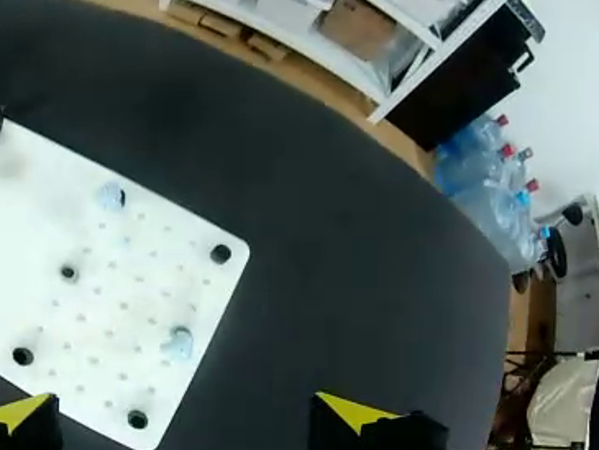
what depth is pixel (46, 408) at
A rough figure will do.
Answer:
3 in
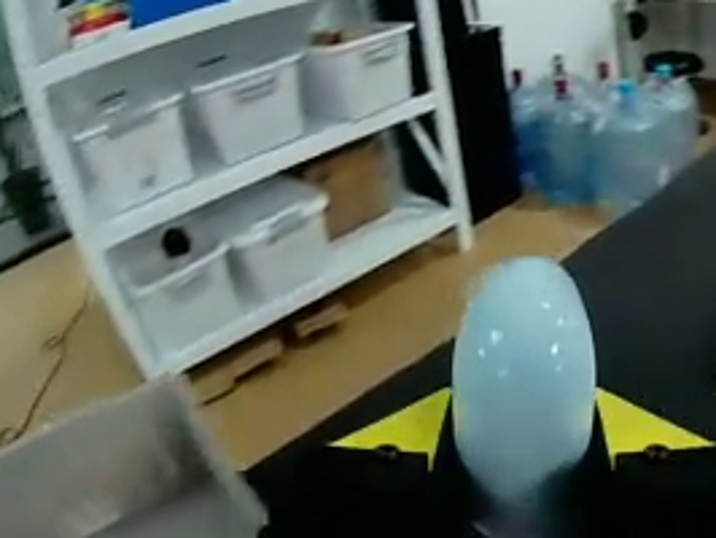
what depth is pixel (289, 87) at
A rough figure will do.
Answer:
57 in
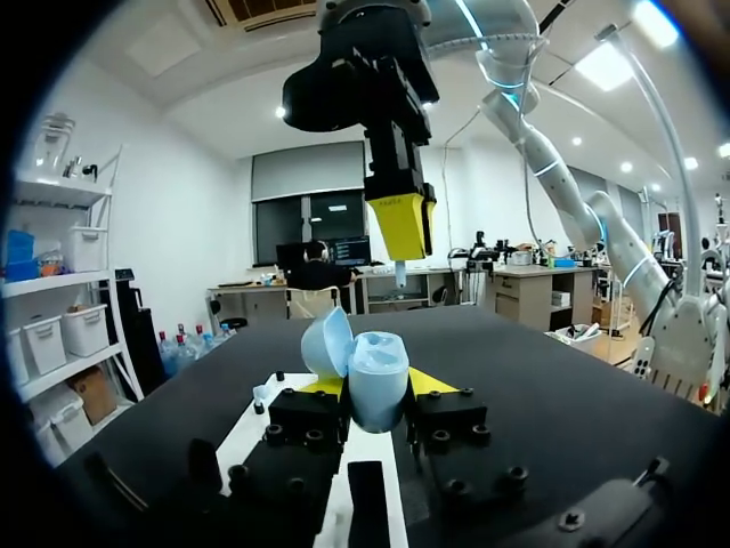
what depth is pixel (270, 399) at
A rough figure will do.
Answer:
10 in
